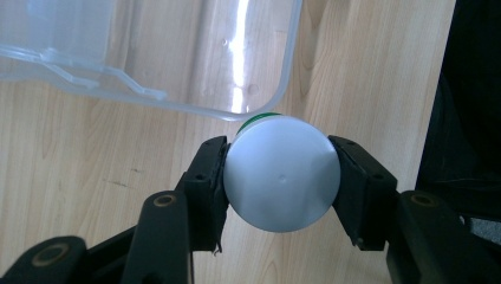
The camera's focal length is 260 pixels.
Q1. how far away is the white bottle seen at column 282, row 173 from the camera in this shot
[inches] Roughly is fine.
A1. 3

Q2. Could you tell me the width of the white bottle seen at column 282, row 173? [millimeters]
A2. 40

